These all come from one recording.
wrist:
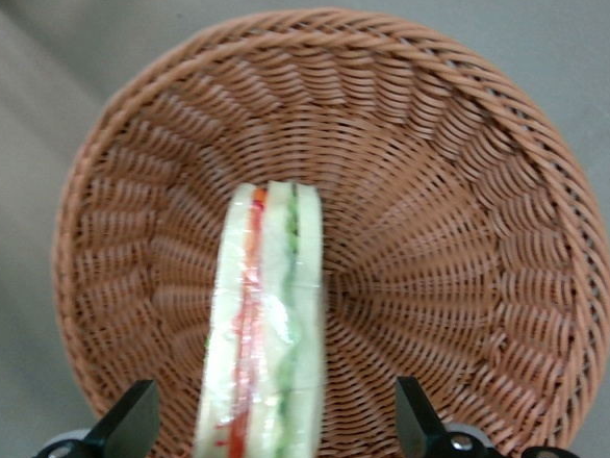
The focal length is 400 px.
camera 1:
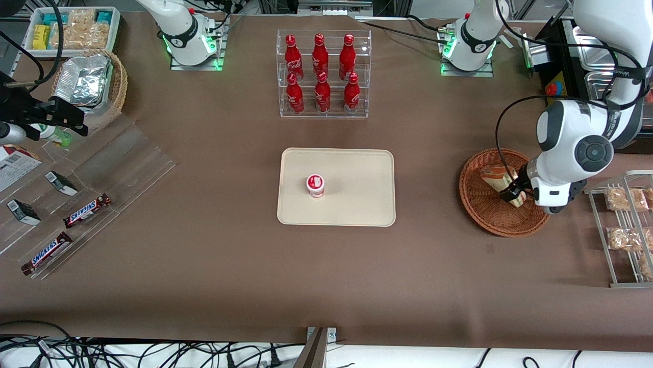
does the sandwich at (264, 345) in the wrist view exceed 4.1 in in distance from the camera yes
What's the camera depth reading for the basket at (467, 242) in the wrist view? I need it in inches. ~9.1 in
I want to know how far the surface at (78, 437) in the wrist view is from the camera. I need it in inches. ~4.3 in
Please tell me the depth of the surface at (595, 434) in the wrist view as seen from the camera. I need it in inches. ~9.8 in
